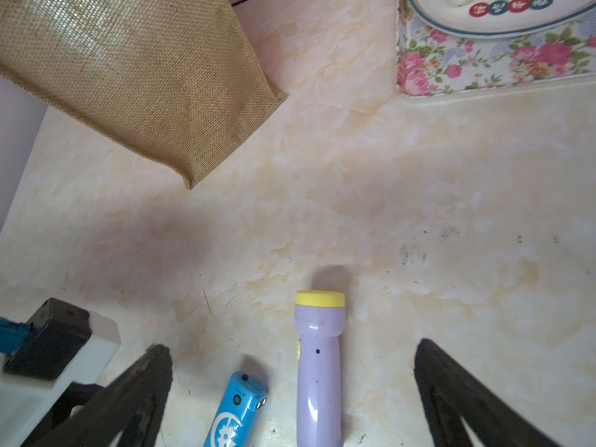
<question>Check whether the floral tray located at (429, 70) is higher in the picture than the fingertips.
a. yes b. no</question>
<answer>a</answer>
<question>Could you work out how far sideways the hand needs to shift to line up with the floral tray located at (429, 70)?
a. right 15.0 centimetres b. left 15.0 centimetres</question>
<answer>a</answer>
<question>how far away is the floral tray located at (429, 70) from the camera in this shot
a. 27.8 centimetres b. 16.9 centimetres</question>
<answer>a</answer>
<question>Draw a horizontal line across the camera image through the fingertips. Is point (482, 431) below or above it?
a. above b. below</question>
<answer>b</answer>
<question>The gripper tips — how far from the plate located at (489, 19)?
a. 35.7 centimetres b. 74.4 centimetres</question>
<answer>a</answer>
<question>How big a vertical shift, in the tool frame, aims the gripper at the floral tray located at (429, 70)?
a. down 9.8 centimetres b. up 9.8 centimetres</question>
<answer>b</answer>
